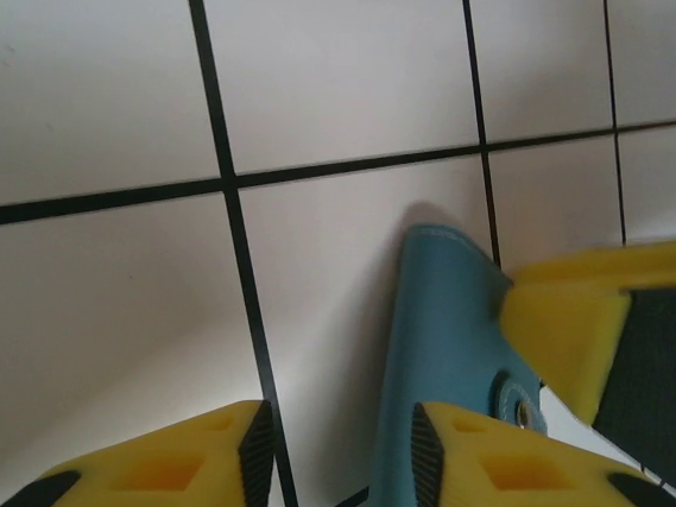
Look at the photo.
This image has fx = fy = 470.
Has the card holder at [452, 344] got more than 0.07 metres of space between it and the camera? yes
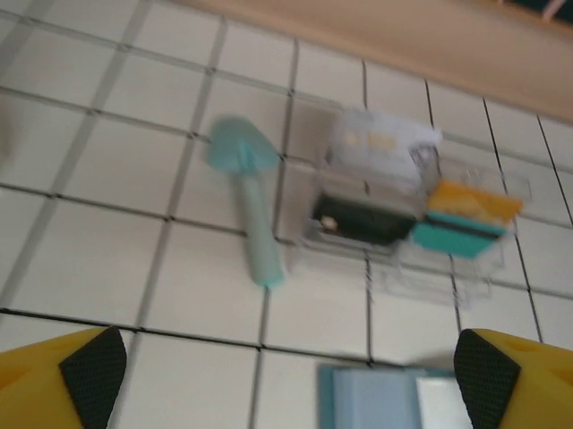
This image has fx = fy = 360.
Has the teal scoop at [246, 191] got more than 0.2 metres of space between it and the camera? yes
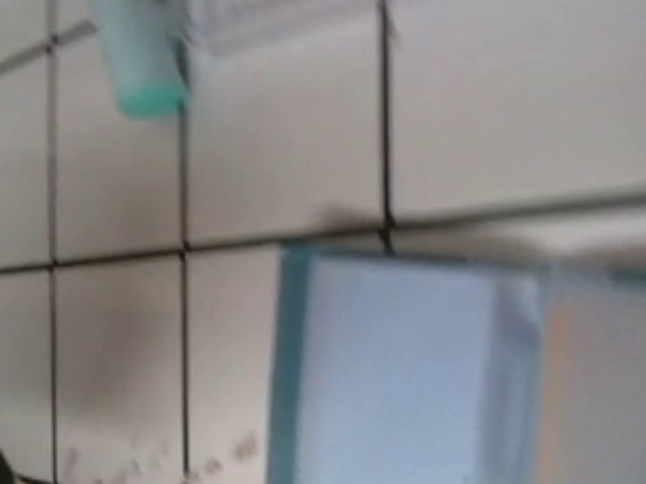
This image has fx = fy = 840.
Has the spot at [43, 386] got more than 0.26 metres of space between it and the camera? yes
